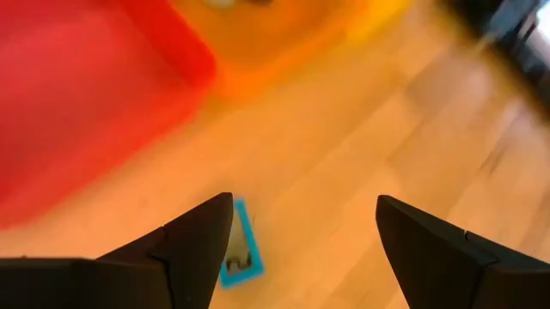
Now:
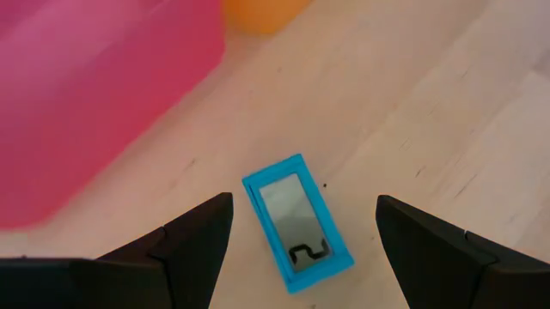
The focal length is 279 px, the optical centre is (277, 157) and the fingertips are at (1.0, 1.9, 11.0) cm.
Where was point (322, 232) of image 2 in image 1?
[249, 251]
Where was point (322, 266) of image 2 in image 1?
[245, 274]
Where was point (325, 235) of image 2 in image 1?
[250, 253]
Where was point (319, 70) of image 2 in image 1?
[263, 137]
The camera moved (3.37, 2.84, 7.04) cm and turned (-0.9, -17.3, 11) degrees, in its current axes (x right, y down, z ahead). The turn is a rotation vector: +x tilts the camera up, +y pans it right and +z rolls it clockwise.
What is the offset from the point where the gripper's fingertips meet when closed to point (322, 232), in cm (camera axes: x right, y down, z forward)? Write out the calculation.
Same point in image 1: (249, 251)
Lens distortion: small
With the camera's turn undone = (249, 251) rotated by (0.9, 17.3, -11) degrees = (352, 244)
Shift in x = 352 - 322 = 30 px
Pixels from centre = 352 - 277 = 75 px
Depth = (focal length * move right - pixels from centre * move ahead) / shift = (279 * 3.37 - 75 * 7.04) / 30 = (940.23 - 528) / 30 = 412.23 / 30 = 13.7 cm
Right of the camera = (x - centre x) * depth / focal length = (322 - 277) * 13.7 / 279 = 2.2 cm
Down from the camera = (y - centre y) * depth / focal length = (232 - 157) * 13.7 / 279 = 3.7 cm
Offset = (right, down, depth) - fingertips = (2.2, 3.7, 13.7) - (1.0, 1.9, 11.0) = (1.2, 1.8, 2.7) cm
Between the fingers? no
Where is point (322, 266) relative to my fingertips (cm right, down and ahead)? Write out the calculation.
Same point in image 1: (245, 274)
Lens distortion: small
With the camera's turn undone = (245, 274) rotated by (0.9, 17.3, -11) degrees = (353, 267)
Shift in x = 353 - 322 = 31 px
Pixels from centre = 353 - 277 = 76 px
Depth = (focal length * move right - pixels from centre * move ahead) / shift = (279 * 3.37 - 76 * 7.04) / 31 = (940.23 - 535.04) / 31 = 405.19 / 31 = 13.1 cm
Right of the camera = (x - centre x) * depth / focal length = (322 - 277) * 13.1 / 279 = 2.1 cm
Down from the camera = (y - centre y) * depth / focal length = (266 - 157) * 13.1 / 279 = 5.1 cm
Offset = (right, down, depth) - fingertips = (2.1, 5.1, 13.1) - (1.0, 1.9, 11.0) = (1.1, 3.2, 2.1) cm
Between the fingers? no
